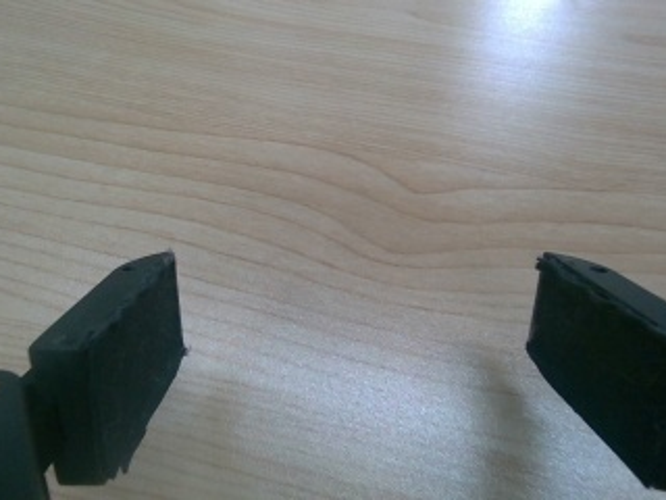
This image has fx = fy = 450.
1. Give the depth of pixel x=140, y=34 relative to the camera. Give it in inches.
About 8.2 in from the camera.
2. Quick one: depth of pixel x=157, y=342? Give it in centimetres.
The camera is 8.1 cm from pixel x=157, y=342.
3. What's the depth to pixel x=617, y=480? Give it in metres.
Maybe 0.099 m.
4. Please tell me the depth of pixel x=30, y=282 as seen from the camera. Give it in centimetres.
Roughly 13.1 cm.
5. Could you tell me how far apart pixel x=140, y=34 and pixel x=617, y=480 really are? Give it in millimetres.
Somewhere around 240 mm.
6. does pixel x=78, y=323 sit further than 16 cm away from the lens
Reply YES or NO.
NO
